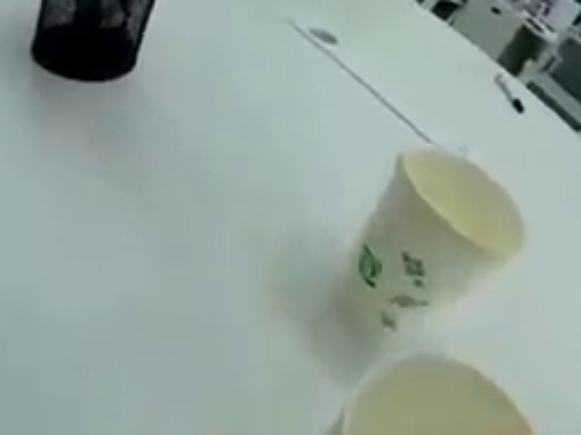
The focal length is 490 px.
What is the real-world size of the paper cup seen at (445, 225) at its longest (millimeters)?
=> Around 92 mm long.
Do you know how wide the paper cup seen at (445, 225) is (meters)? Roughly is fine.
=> Around 0.06 m, I'd say.
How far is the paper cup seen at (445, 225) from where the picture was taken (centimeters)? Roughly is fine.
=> Maybe 20 cm.
